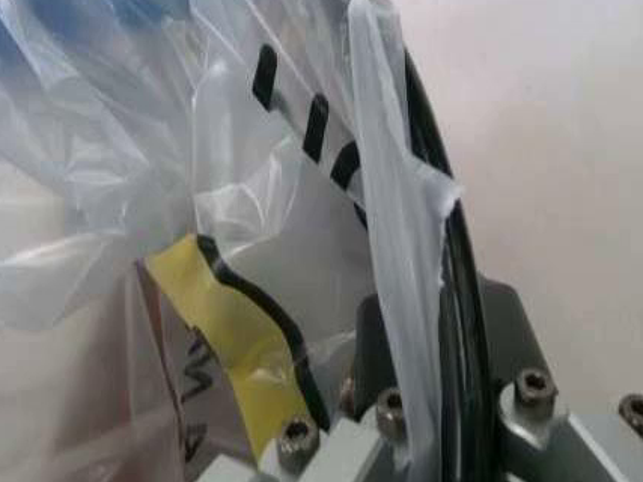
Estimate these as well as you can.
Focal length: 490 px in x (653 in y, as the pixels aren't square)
Which of point (478, 35) and point (577, 335) is at the front, depth-wise? Return JSON.
=> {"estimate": "point (478, 35)"}
Depth of point (607, 130) from the viewer (centimeters)? Return JSON.
=> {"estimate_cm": 33.8}
What distance is point (580, 151) from the camera at (centimeters)? Return JSON.
=> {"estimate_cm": 34.5}
What's the distance from my viewpoint to point (603, 360) (centimeters)? Return JSON.
=> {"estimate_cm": 39.6}
